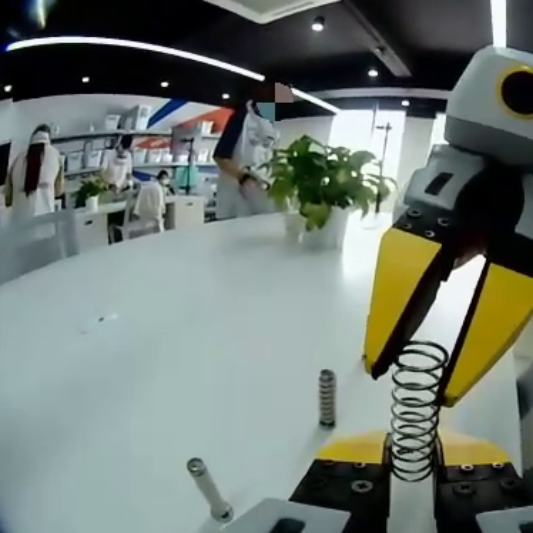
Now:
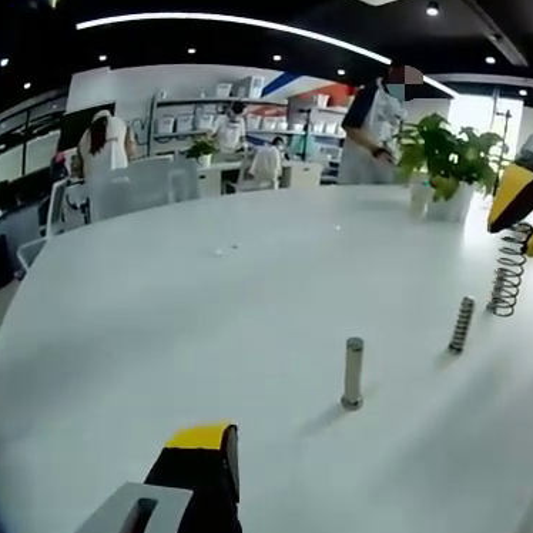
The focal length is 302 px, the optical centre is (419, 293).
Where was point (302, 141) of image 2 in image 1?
[186, 173]
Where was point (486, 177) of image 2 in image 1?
[361, 197]
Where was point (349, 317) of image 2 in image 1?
[211, 399]
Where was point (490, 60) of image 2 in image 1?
[373, 73]
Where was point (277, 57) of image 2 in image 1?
[164, 83]
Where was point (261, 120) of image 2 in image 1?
[147, 153]
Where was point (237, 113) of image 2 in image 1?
[125, 147]
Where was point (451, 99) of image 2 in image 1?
[333, 115]
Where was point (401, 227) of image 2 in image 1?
[272, 266]
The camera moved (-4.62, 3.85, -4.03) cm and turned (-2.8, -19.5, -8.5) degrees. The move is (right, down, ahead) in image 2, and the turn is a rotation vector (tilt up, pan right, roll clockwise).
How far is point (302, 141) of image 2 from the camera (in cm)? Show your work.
Match in image 1: (186, 173)
Lens distortion: too large to triangulate
Estimated depth ≈ 363.7 cm
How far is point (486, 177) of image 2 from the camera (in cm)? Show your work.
Match in image 1: (361, 197)
Lens distortion: too large to triangulate
Estimated depth ≈ 86.4 cm
